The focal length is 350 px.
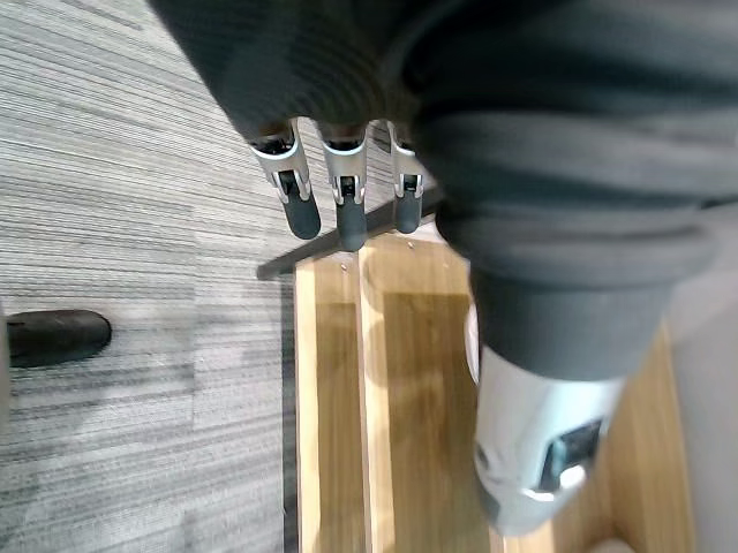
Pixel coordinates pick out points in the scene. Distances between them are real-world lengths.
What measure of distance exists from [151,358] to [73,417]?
0.356 feet

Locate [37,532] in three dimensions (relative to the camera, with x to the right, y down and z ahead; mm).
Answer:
(-416, 302, 414)

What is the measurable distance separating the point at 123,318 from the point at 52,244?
128 millimetres

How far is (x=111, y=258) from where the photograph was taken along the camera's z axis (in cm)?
50.0

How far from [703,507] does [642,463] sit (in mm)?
59

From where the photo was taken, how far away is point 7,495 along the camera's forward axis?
15.85 inches

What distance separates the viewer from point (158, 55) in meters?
0.580

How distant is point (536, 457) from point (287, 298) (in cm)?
60.4

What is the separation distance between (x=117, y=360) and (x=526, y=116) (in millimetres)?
597

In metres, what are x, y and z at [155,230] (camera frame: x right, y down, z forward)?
(-0.344, -0.084, 0.538)

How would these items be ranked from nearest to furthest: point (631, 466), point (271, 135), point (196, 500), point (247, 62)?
point (247, 62)
point (271, 135)
point (631, 466)
point (196, 500)

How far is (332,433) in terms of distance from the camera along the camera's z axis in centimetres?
55.6

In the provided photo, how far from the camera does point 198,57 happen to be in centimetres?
6.4

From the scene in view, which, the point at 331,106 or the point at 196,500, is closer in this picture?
the point at 331,106

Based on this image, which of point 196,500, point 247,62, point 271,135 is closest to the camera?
point 247,62

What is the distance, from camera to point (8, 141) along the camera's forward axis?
45.2cm

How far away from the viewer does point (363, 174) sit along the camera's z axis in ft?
0.463

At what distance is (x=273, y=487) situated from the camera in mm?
599

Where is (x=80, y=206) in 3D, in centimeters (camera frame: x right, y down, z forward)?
(-41.7, -11.0, 48.8)

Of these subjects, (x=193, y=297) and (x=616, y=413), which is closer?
(x=616, y=413)

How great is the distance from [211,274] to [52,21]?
425 millimetres

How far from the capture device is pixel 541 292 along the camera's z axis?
65 millimetres

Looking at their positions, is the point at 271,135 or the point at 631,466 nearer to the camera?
the point at 271,135
